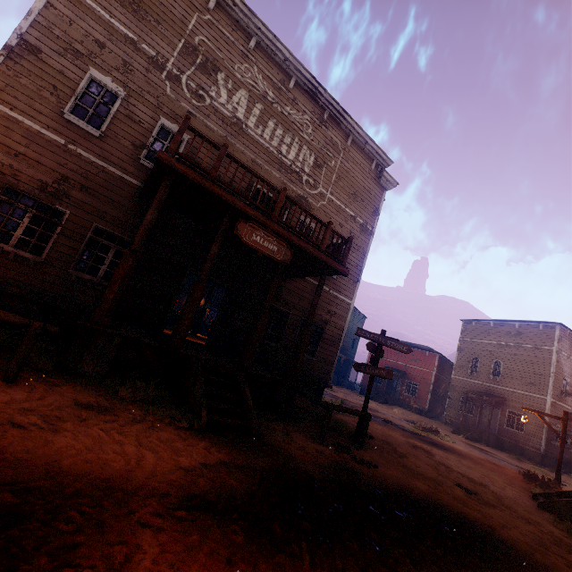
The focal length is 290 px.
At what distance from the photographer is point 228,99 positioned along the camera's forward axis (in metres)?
10.4

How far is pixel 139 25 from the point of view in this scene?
345 inches

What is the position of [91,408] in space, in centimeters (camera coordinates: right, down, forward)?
(-291, 184, 428)

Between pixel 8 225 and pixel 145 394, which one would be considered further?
pixel 8 225

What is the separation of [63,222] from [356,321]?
39410 millimetres

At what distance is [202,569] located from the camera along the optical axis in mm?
2166

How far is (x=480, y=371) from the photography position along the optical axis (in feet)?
89.6

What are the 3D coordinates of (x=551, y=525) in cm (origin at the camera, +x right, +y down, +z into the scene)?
(630, 567, 678)

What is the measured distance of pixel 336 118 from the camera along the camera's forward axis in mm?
13227

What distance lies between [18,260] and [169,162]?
483 centimetres

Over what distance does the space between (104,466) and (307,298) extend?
9.96 meters

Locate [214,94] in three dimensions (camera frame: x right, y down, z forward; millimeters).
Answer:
(-2510, -6771, 10102)

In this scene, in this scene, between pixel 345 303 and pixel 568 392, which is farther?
pixel 568 392

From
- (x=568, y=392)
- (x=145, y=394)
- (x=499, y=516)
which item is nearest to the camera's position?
(x=145, y=394)

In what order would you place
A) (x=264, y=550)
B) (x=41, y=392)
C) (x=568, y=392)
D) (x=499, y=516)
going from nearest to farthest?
(x=264, y=550), (x=41, y=392), (x=499, y=516), (x=568, y=392)

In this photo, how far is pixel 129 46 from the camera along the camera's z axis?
28.2ft

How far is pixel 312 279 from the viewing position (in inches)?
495

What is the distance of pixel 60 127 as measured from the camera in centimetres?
770

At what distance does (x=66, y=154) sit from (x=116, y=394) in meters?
6.75

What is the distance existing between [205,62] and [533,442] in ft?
105

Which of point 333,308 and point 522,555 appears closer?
point 522,555

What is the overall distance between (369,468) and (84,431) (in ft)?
17.9

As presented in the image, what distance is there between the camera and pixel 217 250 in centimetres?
732
